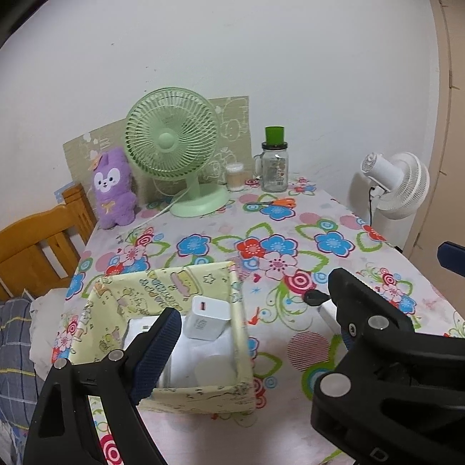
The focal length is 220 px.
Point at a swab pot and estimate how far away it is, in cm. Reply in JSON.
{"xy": [235, 177], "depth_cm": 62.2}
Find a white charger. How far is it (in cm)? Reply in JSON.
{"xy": [207, 318], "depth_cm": 23.5}
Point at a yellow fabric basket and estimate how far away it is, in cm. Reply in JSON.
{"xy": [186, 283], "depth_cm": 26.1}
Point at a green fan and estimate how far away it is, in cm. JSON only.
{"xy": [173, 143], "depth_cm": 38.0}
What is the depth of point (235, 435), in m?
0.18
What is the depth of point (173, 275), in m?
0.25
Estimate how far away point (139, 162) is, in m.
0.41
